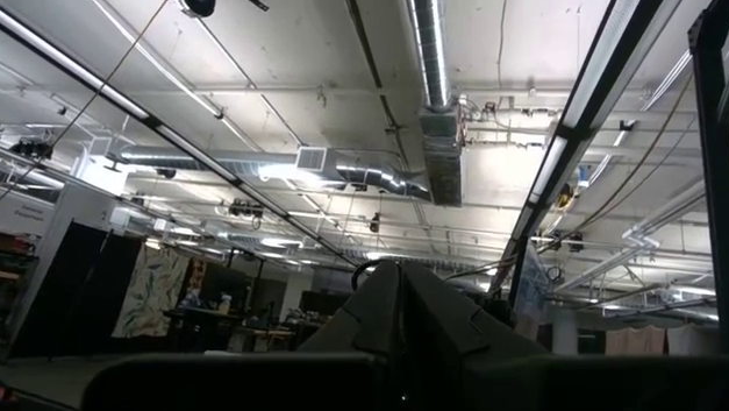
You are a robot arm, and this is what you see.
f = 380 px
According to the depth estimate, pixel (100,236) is 491 cm from the camera.
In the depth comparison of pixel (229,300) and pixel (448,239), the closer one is pixel (229,300).
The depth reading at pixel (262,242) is 572 cm.
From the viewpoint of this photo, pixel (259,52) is 298 cm away.
